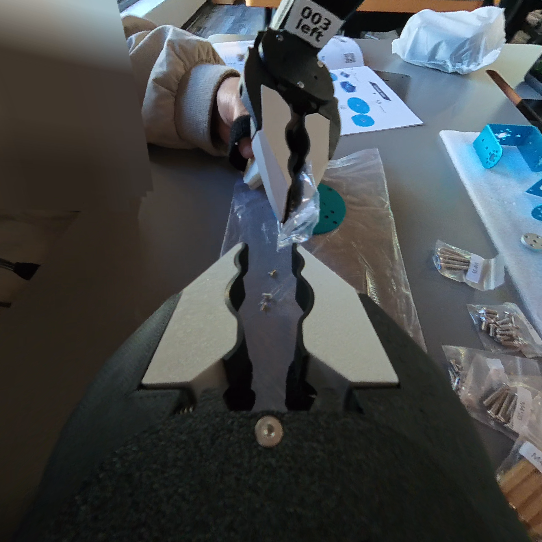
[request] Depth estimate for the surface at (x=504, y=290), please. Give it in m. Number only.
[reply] 0.204
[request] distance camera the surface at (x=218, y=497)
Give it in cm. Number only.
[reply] 4.1
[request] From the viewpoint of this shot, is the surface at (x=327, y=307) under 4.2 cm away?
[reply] No.
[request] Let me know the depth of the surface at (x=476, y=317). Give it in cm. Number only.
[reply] 19.1
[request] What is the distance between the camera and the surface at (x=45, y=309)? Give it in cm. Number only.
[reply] 20.1
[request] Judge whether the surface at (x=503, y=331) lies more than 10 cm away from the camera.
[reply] Yes.
